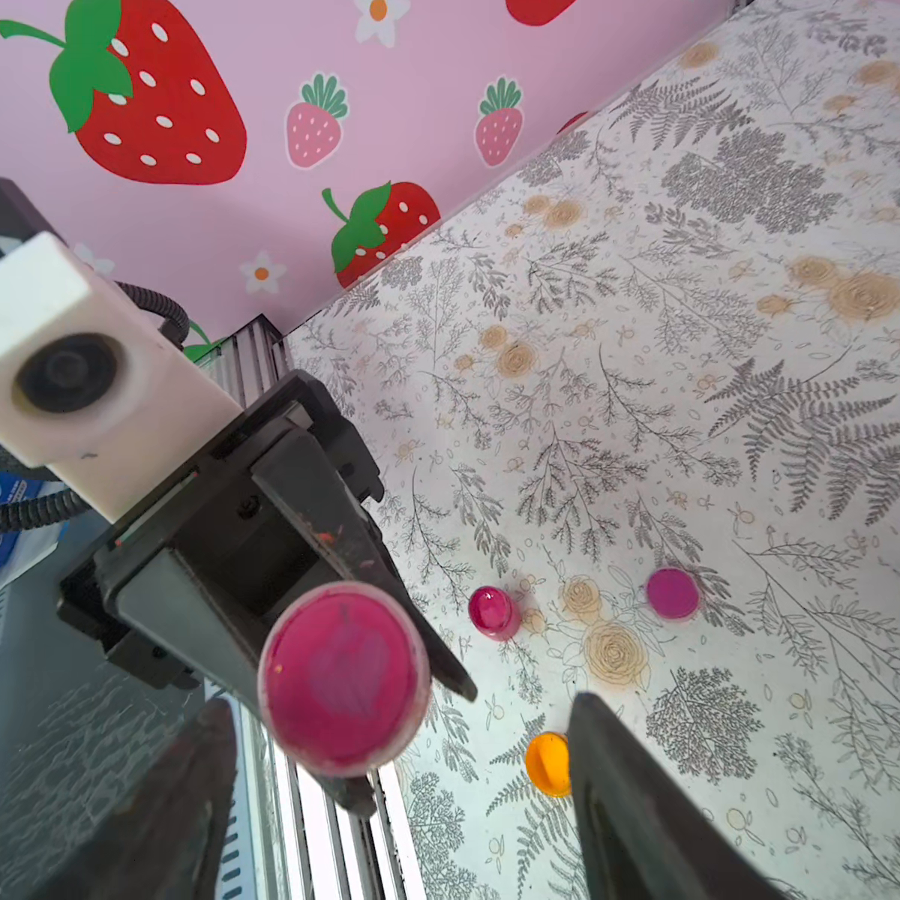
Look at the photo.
The paint jar at (343, 676): how wide?
[A] 2.1 cm
[B] 3.2 cm
[B]
